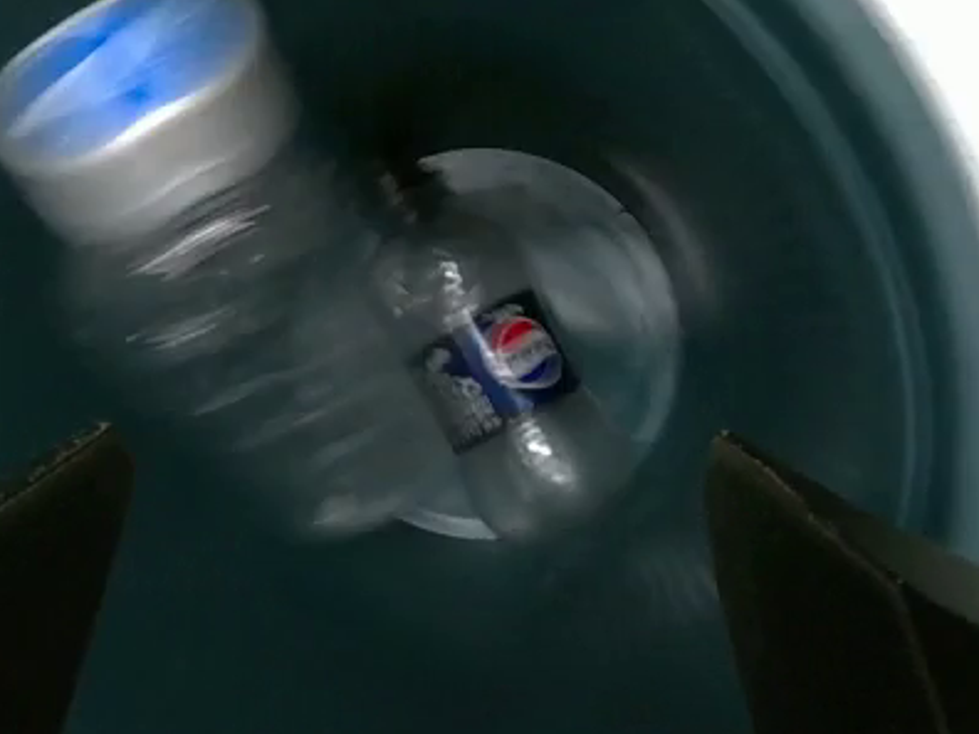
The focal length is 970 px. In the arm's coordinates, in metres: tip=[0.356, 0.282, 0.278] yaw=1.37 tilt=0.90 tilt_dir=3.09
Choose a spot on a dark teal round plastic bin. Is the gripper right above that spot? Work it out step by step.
Dark teal round plastic bin: at (849, 112)
Spot straight below the gripper: (551, 388)
Gap right in the picture ≈ 0.068 m
Gap up in the picture ≈ 0.056 m
Picture right, in the arm's axes = (cos(yaw), sin(yaw)) = (cos(1.37), sin(1.37)) = (0.199, 0.980)
Picture up, in the arm's axes = (-sin(yaw), cos(yaw)) = (-0.980, 0.199)
Move = gap right * picture right + gap up * picture up = 0.068 * (0.199, 0.980) + 0.056 * (-0.980, 0.199) = (-0.041, 0.078) m
Target = tip + move = (0.356, 0.282) + (-0.041, 0.078) = (0.315, 0.360) m
Length of the move = sqrt((-0.041)^2 + 0.078^2) = 0.088 m
Lined up (within 0.02 m)? 0.088 >= 0.02, so no
